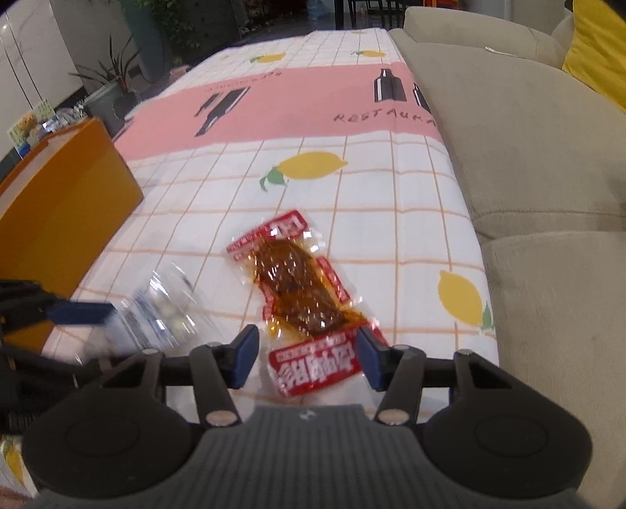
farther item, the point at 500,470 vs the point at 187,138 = The point at 187,138
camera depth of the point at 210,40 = 2289 mm
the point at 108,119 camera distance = 1246 mm
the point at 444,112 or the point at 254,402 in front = The point at 254,402
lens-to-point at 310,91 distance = 383 mm
